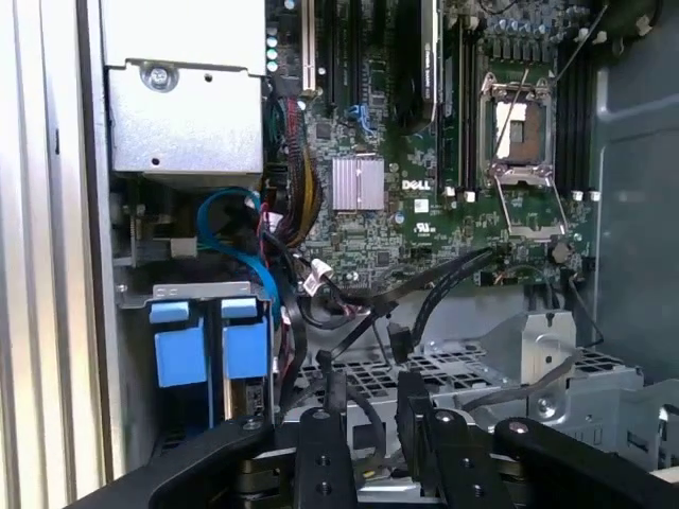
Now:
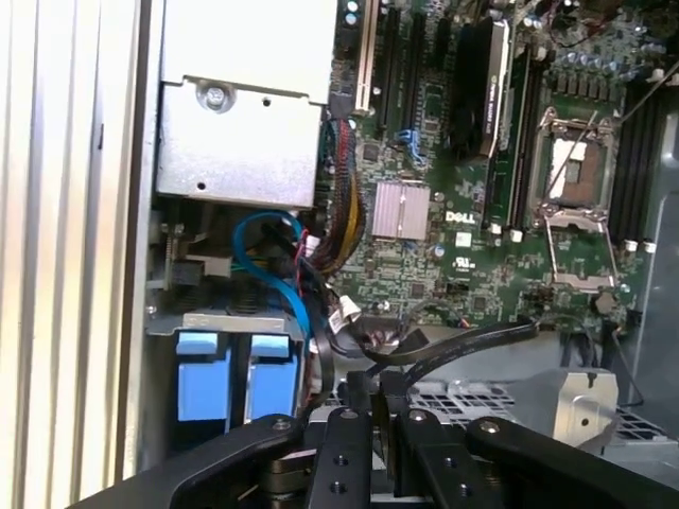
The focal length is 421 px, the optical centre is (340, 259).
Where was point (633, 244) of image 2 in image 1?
[579, 194]
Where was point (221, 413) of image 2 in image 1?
[200, 376]
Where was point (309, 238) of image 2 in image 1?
[271, 214]
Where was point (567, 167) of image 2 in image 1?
[510, 127]
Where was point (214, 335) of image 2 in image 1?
[185, 303]
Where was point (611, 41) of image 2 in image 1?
[538, 6]
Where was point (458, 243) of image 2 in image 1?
[417, 209]
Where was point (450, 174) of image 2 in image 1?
[401, 144]
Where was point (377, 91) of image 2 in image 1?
[322, 71]
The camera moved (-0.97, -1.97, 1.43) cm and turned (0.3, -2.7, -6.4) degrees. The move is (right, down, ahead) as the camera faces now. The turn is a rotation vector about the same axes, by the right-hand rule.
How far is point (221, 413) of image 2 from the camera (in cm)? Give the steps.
Match in image 1: (200, 376)
Lens distortion: small
With the camera's turn undone = (200, 376) rotated by (-0.3, 2.7, 6.4) degrees = (209, 362)
Shift in y = 362 - 413 = -51 px
Pixels from centre = 362 - 259 = 103 px
Depth = (focal length * move down - pixels from centre * move ahead) / shift = (421 * (-1.97) - 103 * 1.43) / (-51) = (-829.37 - 147.29) / (-51) = -976.66 / (-51) = 19.2 cm
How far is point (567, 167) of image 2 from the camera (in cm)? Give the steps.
Match in image 1: (510, 127)
Lens distortion: small
With the camera's turn undone = (510, 127) rotated by (-0.3, 2.7, 6.4) degrees = (547, 148)
Shift in x = 547 - 567 = -20 px
Pixels from centre = 547 - 340 = 207 px
Depth = (focal length * move right - pixels from centre * move ahead) / shift = (421 * (-0.97) - 207 * 1.43) / (-20) = (-408.37 - 296.01) / (-20) = -704.38 / (-20) = 35.2 cm
